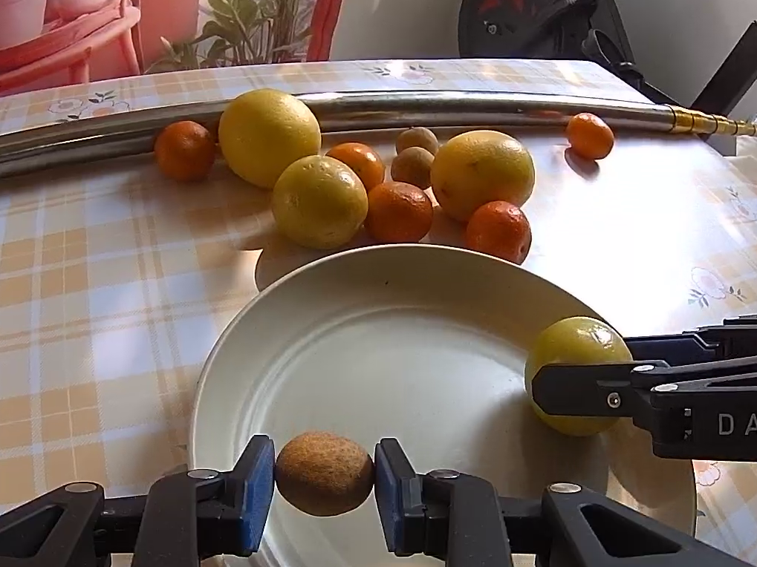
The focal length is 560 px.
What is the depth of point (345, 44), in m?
1.422
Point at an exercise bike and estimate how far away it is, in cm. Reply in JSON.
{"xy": [592, 10], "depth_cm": 97.0}
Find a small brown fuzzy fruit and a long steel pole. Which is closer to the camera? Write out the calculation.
Small brown fuzzy fruit: at (325, 473), depth ≈ 13.6 cm
Long steel pole: at (35, 151), depth ≈ 29.4 cm
Comparison: 13.6 < 29.4
Answer: small brown fuzzy fruit
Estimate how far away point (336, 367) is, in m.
0.230
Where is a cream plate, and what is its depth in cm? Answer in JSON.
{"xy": [377, 336], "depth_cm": 24.3}
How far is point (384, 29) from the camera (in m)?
1.428
